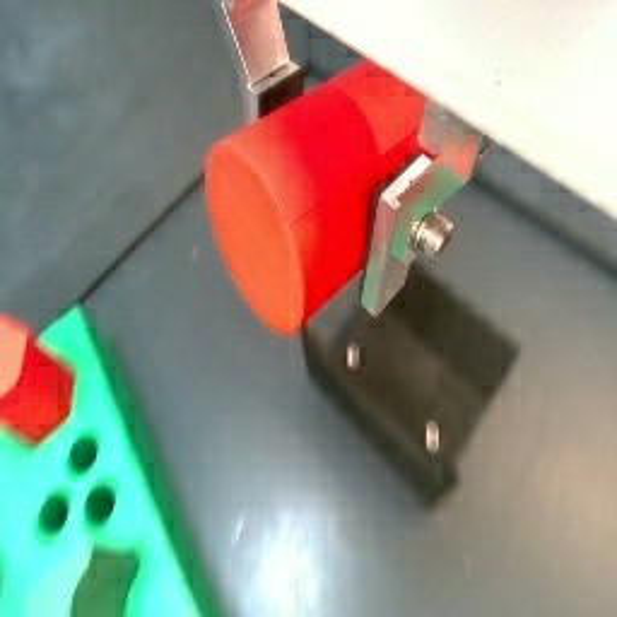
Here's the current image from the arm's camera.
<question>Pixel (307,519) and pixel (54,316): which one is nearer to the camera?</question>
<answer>pixel (307,519)</answer>
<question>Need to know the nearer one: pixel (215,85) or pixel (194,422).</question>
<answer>pixel (194,422)</answer>
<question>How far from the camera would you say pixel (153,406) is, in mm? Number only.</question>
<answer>324</answer>
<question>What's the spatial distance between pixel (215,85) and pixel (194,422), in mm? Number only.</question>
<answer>270</answer>
